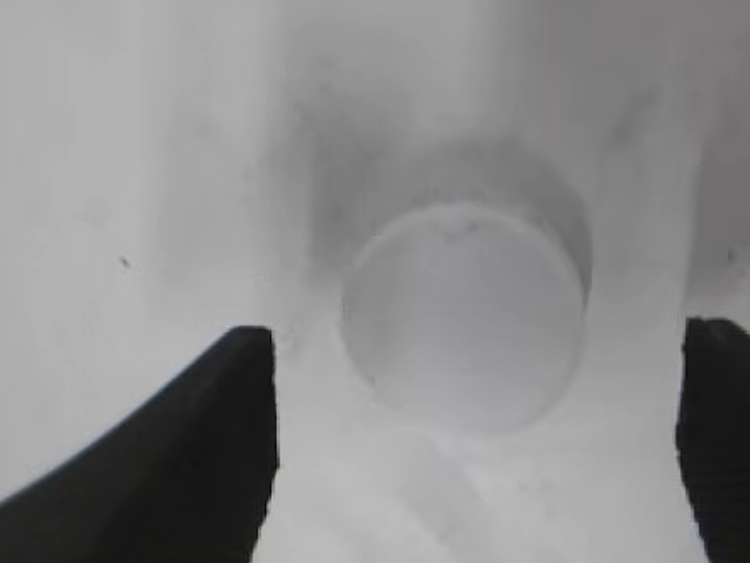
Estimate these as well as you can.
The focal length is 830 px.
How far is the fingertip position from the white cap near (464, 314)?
2.1 centimetres.
